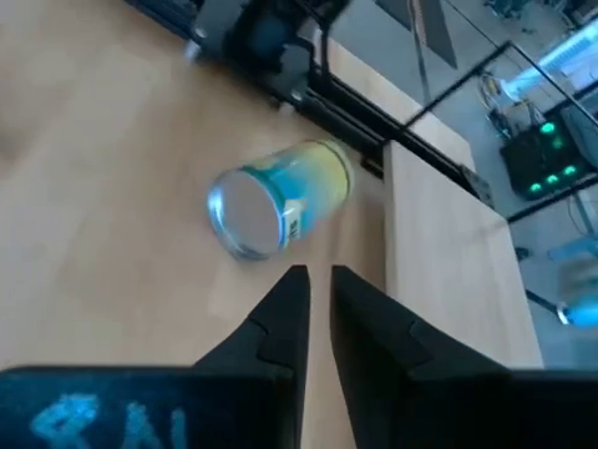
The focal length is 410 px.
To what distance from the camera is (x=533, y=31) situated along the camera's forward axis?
15.899ft

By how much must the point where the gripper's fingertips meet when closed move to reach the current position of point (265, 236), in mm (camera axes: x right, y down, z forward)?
(-27, -10, 168)

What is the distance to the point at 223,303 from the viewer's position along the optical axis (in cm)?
27.6

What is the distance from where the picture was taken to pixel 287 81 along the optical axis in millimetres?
403

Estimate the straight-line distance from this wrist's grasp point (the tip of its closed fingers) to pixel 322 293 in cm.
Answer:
22.8

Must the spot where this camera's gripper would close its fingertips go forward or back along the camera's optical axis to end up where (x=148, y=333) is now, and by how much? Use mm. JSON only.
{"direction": "forward", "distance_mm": 126}

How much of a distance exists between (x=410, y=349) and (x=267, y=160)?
0.761ft

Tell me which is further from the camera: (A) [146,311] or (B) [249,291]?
(B) [249,291]

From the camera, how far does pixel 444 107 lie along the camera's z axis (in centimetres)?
322.3

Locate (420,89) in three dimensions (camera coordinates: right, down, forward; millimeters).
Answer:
(912, -1021, 3087)

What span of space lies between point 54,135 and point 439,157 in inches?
17.82

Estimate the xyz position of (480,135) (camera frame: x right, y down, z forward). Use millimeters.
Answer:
(1492, -737, 3407)

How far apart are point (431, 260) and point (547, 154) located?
3.38 metres

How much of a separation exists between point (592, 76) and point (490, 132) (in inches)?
41.85

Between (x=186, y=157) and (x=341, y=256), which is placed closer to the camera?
(x=186, y=157)

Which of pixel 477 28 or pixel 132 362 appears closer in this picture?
pixel 132 362

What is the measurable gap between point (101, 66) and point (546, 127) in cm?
370.7

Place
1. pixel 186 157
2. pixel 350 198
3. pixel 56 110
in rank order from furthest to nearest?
pixel 350 198, pixel 186 157, pixel 56 110

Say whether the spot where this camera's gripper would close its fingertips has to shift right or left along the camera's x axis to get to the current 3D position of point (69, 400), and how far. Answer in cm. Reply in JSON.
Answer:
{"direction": "left", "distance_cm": 2.3}

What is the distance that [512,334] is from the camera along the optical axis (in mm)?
394

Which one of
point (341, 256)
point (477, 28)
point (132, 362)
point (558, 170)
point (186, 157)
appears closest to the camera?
point (132, 362)

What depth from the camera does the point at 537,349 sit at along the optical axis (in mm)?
406

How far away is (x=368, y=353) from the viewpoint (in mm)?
76

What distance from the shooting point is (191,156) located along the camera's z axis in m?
0.32

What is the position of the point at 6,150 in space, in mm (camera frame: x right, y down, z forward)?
(-177, -45, 233)

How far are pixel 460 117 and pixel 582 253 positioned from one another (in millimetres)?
1514

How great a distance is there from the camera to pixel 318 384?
292mm
